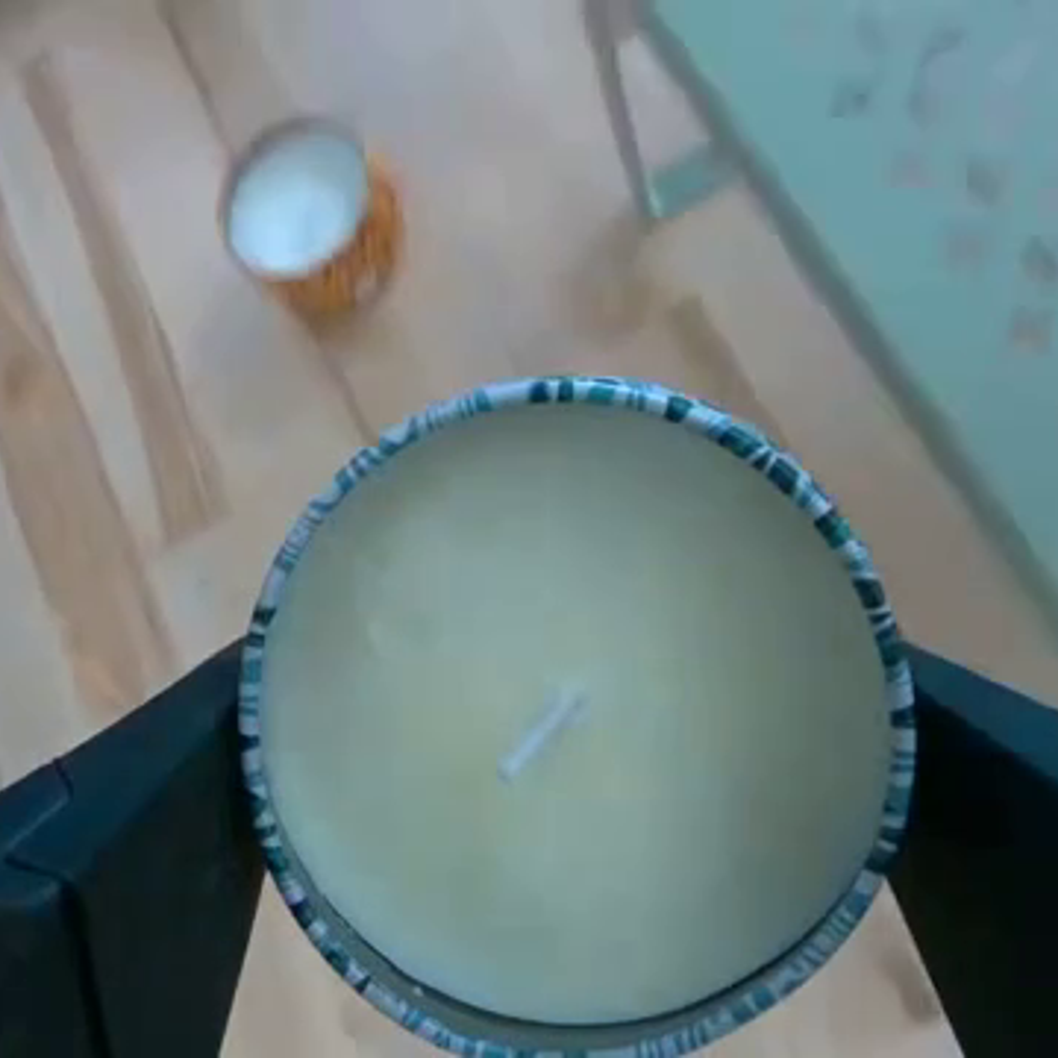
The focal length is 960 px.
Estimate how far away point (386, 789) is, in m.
0.088
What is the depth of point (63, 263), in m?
0.389
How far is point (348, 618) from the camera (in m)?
0.087
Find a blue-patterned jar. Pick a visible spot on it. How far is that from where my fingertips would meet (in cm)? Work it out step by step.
Where the fingertips would meet: pixel (585, 687), depth: about 10.9 cm
Blue-patterned jar: pixel (571, 739), depth: about 8.9 cm
Ahead = object depth - fingertip depth = 8.9 - 10.9 = -2.0 cm
Right of the fingertips: about -0.3 cm
Down from the fingertips: about 0.1 cm
Straight-line distance = sqrt(ahead^2 + right^2 + down^2) = sqrt((-2.0)^2 + (-0.3)^2 + 0.1^2) = 2.0 cm
